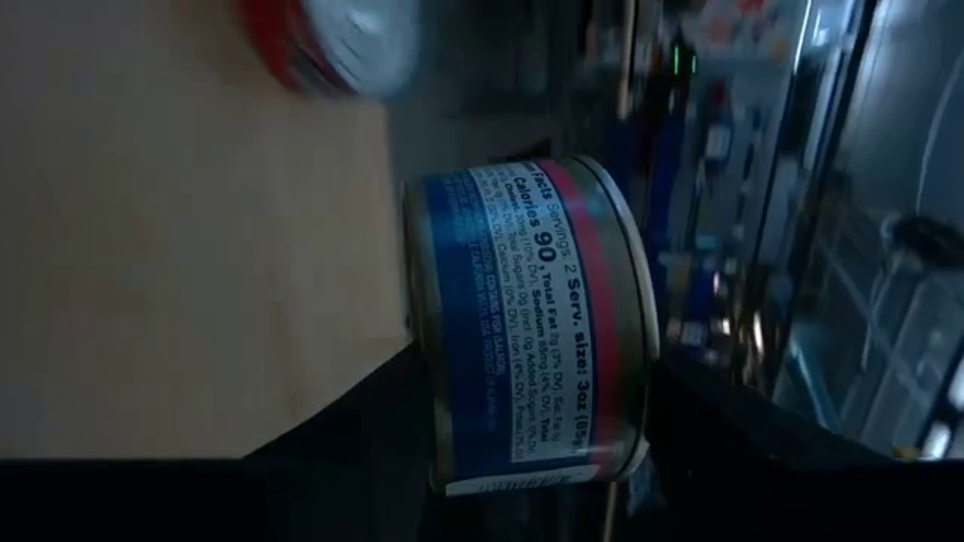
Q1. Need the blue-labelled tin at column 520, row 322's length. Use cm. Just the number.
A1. 6.6

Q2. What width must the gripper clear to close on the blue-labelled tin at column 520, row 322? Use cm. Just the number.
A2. 4.4

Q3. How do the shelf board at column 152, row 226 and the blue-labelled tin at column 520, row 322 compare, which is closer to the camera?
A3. blue-labelled tin

